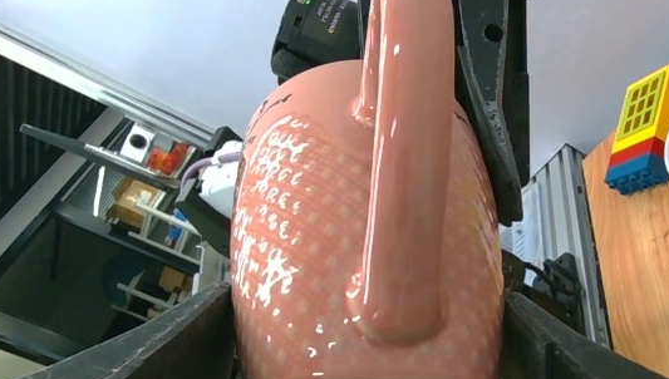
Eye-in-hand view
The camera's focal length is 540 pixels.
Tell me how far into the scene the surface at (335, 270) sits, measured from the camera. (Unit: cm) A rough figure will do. It's roughly 11 centimeters from the lens.
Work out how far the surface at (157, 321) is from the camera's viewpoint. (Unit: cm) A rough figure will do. Estimated at 12 centimeters.
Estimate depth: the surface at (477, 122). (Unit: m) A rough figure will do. Estimated at 0.18 meters.
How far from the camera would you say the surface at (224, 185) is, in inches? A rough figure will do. About 20 inches from the camera.
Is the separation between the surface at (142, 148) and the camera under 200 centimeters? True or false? True
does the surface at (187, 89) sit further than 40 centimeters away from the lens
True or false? True
